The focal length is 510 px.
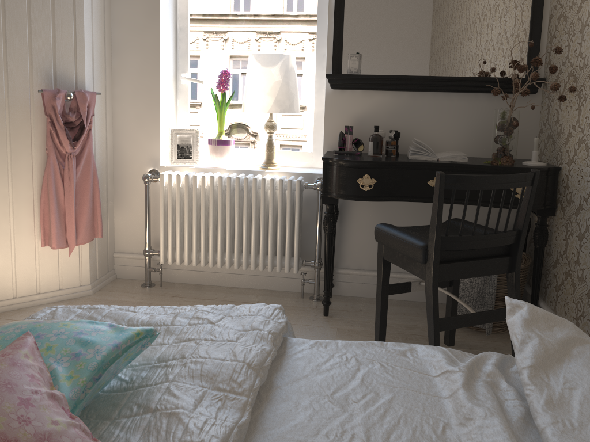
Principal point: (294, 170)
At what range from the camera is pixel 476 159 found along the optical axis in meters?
2.58

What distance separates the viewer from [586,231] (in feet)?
6.71

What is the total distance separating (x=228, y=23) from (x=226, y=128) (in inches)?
24.9

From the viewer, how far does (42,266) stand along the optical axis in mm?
2645

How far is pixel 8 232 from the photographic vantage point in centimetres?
253

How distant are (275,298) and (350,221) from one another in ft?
1.97

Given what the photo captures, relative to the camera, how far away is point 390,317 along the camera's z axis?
2611 mm

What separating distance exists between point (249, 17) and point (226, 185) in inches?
40.6

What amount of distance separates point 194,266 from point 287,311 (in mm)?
587

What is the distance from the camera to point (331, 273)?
8.49 feet

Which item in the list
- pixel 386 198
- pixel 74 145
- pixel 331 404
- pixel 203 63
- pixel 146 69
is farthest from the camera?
pixel 203 63

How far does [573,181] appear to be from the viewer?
86.4 inches

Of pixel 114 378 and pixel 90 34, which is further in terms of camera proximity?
pixel 90 34

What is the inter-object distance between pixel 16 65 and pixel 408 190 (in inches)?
78.2

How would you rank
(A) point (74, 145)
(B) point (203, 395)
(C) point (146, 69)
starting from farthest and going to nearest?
1. (C) point (146, 69)
2. (A) point (74, 145)
3. (B) point (203, 395)

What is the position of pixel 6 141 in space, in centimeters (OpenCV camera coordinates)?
(-141, -14, 248)

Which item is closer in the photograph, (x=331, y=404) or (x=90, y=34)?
(x=331, y=404)

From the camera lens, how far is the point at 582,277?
6.77 ft

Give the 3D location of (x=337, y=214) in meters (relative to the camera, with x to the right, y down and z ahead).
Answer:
(0.23, 0.25, 2.79)

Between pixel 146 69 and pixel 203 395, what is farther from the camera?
pixel 146 69

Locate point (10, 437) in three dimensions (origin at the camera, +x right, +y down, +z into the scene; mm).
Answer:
(-355, 334, 634)

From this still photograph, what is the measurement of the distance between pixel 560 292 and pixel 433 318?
845 millimetres

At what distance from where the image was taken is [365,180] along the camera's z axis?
2.39m
